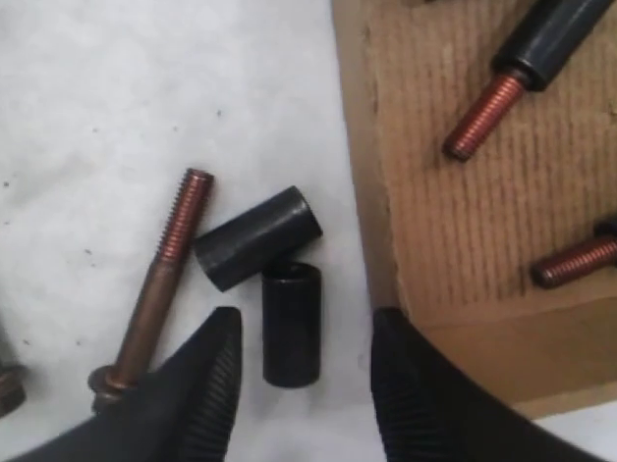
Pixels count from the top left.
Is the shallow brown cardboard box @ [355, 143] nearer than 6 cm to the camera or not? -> no
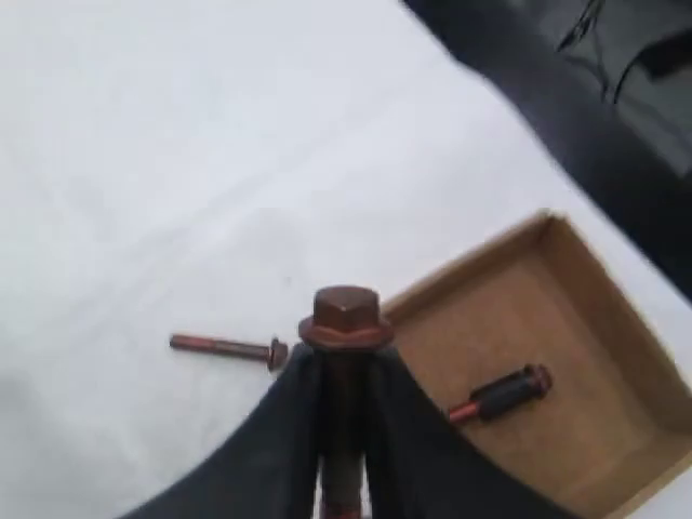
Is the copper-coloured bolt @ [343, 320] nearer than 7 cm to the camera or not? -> no
